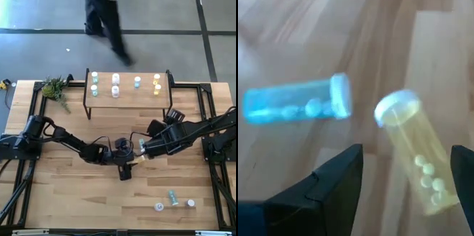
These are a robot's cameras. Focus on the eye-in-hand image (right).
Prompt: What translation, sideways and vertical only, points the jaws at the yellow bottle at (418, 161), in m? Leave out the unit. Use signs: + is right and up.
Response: (0.006, -0.014)

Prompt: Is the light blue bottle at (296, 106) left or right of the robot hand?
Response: left

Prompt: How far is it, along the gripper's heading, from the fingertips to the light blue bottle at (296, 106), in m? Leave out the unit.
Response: 0.044

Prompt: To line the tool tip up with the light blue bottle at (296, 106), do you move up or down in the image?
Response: up

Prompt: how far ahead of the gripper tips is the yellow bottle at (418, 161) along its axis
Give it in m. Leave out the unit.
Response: 0.018

